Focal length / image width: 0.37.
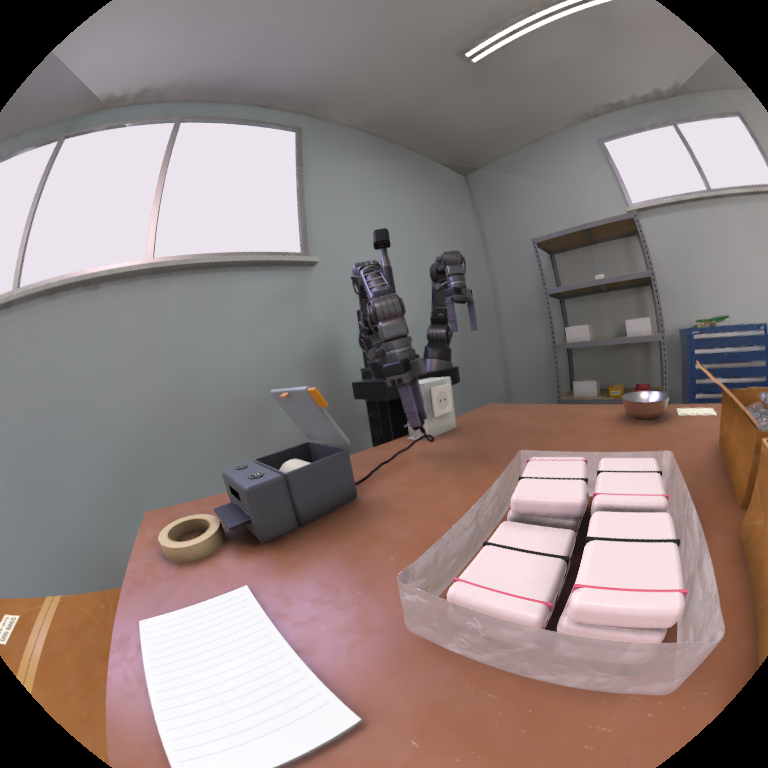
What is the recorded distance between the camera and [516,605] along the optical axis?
0.143 m

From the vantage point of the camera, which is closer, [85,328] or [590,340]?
[85,328]

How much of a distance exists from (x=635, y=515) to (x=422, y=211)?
2.503 m

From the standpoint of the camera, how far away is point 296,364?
146.4cm

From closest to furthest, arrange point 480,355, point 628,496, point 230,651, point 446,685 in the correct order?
point 446,685 → point 230,651 → point 628,496 → point 480,355

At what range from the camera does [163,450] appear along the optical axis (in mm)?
1029

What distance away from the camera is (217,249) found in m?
1.178

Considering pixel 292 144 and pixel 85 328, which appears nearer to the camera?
pixel 85 328

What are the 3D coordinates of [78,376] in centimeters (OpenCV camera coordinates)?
(-141.7, -3.5, 76.2)

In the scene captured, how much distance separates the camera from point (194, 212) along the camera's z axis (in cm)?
107.7

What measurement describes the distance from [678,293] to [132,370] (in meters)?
3.485

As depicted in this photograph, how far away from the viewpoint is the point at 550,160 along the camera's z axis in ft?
5.769

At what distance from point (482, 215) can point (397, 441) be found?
281.5 centimetres

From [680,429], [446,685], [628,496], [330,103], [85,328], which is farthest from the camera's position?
[330,103]

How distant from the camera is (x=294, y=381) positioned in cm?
145.5

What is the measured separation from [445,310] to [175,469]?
4.996ft

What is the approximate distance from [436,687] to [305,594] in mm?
174

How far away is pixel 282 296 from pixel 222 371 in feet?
1.679

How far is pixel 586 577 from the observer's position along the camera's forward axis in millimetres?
124

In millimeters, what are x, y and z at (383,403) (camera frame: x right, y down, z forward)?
(-2, 95, 1376)

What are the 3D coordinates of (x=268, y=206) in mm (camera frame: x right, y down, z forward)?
(-671, -1031, 1329)

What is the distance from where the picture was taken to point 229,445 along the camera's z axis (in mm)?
1234

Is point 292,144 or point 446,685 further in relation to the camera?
point 292,144
